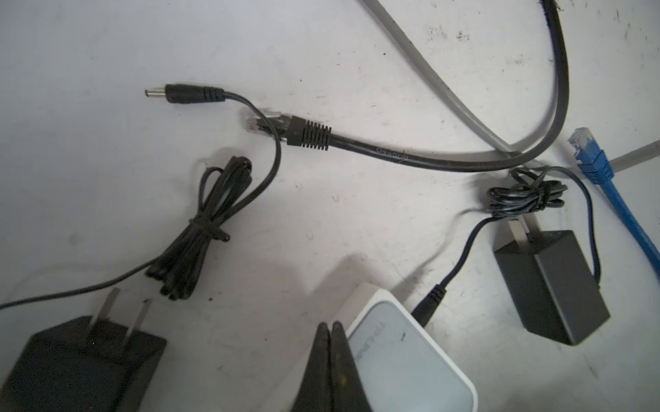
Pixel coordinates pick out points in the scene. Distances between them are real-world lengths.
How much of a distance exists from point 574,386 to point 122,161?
0.282 m

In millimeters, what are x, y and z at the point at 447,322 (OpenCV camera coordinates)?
(67, 65, 131)

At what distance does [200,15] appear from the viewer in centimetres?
12.5

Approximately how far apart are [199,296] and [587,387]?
0.238 metres

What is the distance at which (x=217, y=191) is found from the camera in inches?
3.94

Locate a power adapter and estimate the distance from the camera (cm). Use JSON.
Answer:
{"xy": [550, 285], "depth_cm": 12.2}

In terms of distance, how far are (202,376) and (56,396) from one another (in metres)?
0.045

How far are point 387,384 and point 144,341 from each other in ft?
0.330

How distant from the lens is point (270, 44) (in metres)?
0.131

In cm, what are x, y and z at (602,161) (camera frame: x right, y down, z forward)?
(18.9, -2.5, 15.9)

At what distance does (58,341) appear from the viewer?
0.077m

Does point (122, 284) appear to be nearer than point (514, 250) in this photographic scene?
Yes

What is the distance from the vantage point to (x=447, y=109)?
15.2 cm

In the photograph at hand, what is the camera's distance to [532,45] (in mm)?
181

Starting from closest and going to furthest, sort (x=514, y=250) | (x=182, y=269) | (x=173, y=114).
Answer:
(x=182, y=269), (x=173, y=114), (x=514, y=250)

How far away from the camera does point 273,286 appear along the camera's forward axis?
0.114m

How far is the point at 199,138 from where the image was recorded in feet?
0.379

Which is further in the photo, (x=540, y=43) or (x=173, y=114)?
(x=540, y=43)
